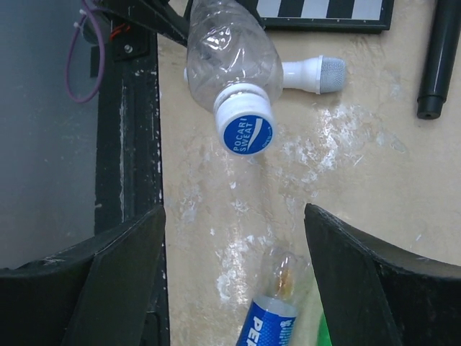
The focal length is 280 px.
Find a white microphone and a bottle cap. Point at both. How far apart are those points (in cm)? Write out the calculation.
White microphone: at (320, 75), depth ~ 35.8 cm
Bottle cap: at (245, 122), depth ~ 13.5 cm
Offset across the image ~ 14.6 cm
Depth offset = 35.8 - 13.5 = 22.3 cm
Straight-line distance = sqrt(offset across the image**2 + depth offset**2) = sqrt(14.6**2 + 22.3**2) = 26.7 cm
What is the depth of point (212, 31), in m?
0.17
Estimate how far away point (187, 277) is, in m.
0.38
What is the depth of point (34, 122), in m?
0.50
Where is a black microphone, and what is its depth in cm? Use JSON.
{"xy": [441, 55], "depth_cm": 34.4}
